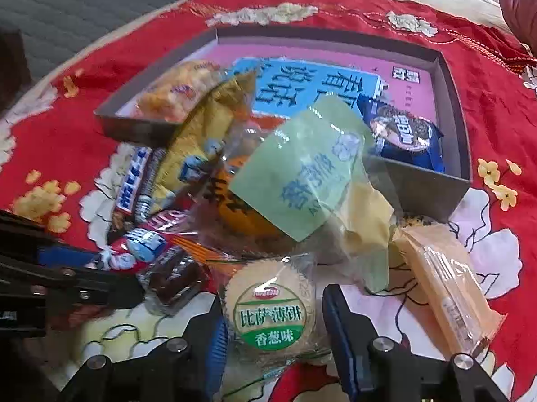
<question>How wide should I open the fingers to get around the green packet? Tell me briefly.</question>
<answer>The span of the green packet from edge to edge is 1.7 inches.</answer>
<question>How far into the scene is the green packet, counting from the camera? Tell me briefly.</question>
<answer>The distance between the lens and the green packet is 4.5 inches.</answer>
